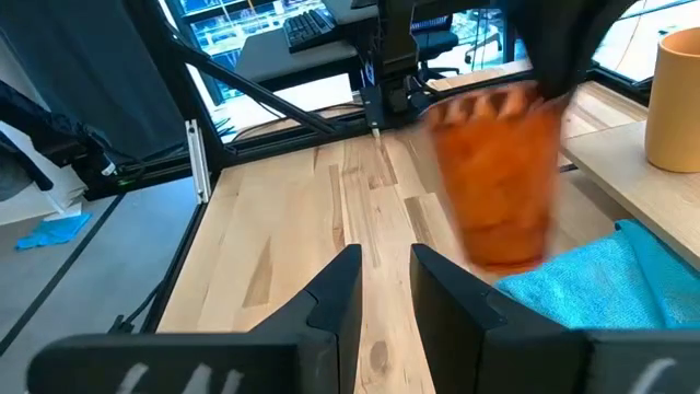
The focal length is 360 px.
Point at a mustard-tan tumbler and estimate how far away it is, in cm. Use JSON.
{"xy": [672, 142], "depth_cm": 35.0}
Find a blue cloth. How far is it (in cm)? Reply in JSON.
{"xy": [620, 284], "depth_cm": 31.3}
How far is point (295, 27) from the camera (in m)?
1.232
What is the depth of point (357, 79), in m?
1.004
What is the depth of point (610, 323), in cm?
29.0
